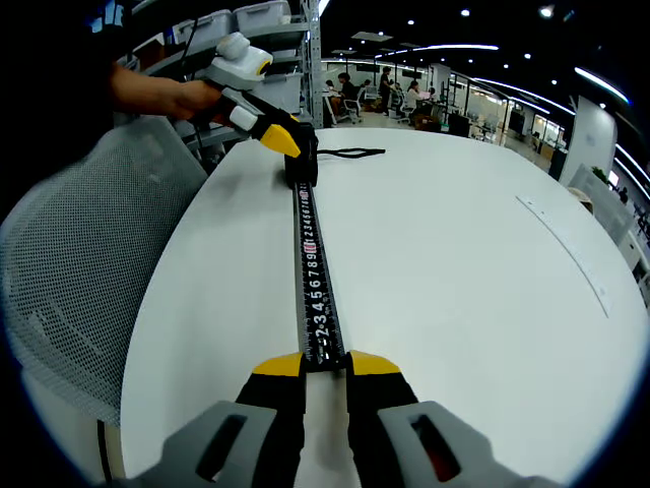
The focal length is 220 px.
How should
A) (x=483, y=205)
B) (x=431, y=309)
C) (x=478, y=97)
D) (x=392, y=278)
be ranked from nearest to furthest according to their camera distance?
(x=431, y=309) < (x=392, y=278) < (x=483, y=205) < (x=478, y=97)

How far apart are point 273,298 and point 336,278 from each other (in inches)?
2.07

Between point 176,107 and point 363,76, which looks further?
point 363,76

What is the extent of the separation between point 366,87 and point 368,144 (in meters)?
5.76

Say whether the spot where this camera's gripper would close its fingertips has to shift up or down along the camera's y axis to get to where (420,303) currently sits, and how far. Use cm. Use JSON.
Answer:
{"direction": "up", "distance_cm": 2.2}

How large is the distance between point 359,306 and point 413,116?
5090 millimetres

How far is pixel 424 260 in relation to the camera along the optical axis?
0.18 meters

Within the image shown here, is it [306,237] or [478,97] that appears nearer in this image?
[306,237]

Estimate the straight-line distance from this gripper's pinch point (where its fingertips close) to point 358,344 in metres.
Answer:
0.02

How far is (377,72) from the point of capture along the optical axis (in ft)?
13.73

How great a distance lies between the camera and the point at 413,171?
332 millimetres

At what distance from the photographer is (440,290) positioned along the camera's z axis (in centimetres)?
15.8

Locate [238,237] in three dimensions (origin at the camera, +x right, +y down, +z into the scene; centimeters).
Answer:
(-9.5, -1.5, 21.4)

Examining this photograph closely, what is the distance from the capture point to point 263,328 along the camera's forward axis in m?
0.14

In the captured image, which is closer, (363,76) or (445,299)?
(445,299)

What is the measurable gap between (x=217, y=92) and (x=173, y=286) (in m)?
0.23

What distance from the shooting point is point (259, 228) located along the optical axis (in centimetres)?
22.3

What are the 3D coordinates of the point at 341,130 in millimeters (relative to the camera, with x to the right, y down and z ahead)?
(40, -352, 553)

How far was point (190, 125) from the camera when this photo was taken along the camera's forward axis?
982 millimetres

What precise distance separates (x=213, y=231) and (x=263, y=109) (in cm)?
19.4

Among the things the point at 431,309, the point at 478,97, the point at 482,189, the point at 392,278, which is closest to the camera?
the point at 431,309

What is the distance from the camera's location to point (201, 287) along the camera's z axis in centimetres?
16.6

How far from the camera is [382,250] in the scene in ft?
0.64

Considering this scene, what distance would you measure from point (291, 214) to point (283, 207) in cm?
1.8

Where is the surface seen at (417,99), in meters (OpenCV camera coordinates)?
(2.083, -3.532, 3.724)

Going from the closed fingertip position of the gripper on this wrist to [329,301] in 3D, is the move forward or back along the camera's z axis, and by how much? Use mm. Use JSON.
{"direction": "forward", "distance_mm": 20}

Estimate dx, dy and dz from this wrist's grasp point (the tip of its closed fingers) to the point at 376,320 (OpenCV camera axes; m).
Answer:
(0.030, -0.013, 0.018)
